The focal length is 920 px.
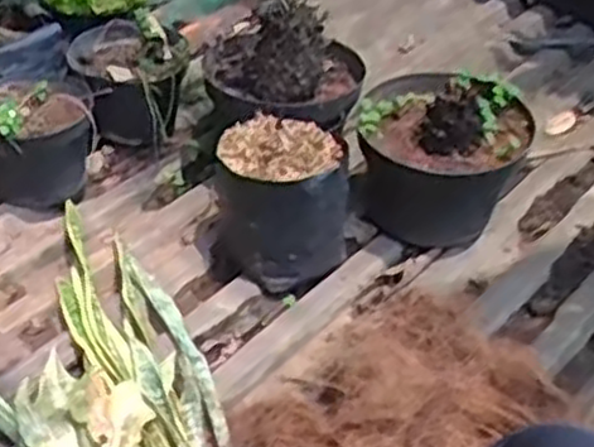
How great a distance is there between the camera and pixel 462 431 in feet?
2.369

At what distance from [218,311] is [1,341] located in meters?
0.250

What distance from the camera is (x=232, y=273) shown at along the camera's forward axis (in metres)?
1.089

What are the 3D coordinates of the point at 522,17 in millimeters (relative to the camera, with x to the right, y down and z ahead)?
(399, -365, 1712)

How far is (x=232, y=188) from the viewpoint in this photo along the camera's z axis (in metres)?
1.062

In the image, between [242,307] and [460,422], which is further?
[242,307]

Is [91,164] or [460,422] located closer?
[460,422]

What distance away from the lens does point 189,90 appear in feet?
4.563

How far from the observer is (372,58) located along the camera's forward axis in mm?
1596

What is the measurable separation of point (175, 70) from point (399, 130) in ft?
1.061

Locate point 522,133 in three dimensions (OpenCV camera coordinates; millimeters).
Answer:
(271, -108, 1152)

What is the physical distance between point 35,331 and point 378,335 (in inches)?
15.76

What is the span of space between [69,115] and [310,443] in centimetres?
57.4

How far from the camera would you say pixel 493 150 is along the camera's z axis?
3.739 feet

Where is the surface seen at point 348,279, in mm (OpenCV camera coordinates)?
(61, 68, 1109)

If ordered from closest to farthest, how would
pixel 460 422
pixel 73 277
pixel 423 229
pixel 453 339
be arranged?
pixel 460 422, pixel 453 339, pixel 73 277, pixel 423 229

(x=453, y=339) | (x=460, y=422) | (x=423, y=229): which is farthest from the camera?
(x=423, y=229)

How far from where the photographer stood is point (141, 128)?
1.273 meters

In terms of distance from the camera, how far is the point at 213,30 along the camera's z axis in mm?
1549

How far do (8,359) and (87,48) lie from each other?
518 mm

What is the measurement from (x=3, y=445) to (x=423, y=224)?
0.569m

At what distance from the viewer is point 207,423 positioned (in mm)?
929

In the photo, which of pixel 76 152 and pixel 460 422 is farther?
pixel 76 152
